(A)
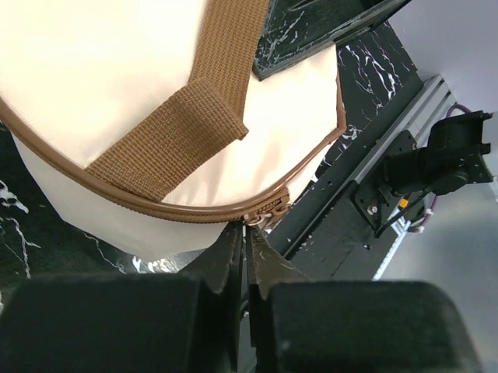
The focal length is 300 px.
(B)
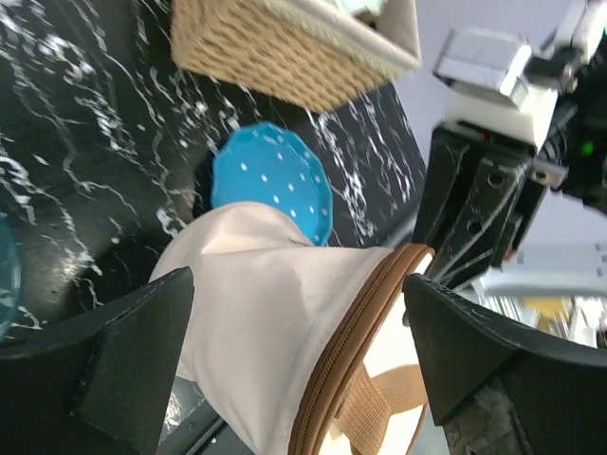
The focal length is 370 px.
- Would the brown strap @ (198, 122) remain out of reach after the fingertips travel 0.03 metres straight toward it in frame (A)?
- yes
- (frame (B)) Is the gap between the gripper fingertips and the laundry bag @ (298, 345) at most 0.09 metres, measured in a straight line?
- yes
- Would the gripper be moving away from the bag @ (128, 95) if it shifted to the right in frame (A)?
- yes
